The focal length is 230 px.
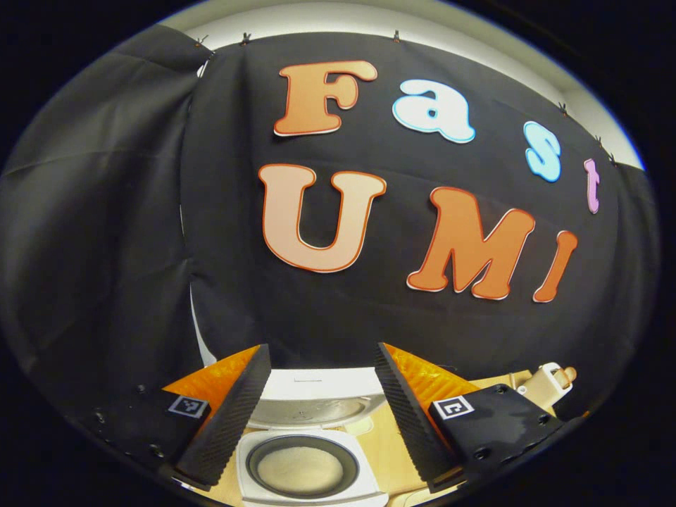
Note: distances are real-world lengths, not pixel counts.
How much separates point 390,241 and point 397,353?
1.437 feet

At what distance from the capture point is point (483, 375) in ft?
2.091

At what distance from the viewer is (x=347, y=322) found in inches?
24.46

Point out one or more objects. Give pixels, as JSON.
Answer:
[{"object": "rice cooker", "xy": [308, 461]}]

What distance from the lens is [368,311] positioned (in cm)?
60.3

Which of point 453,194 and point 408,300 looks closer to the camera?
point 453,194

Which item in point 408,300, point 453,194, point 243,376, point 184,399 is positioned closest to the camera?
point 184,399

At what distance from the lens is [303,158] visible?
1.682 ft

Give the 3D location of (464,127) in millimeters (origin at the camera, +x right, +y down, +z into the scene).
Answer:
(334, -368, 426)

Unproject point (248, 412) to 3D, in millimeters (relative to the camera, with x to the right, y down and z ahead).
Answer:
(-47, 100, 87)

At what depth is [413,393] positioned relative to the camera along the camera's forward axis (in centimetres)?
8.4

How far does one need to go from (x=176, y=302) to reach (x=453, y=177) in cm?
93.8

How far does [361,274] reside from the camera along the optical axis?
0.579 metres

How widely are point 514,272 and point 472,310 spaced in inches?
7.18

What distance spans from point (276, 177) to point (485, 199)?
546 mm

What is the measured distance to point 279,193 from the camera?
1.789 ft

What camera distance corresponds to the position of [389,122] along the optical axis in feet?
1.500
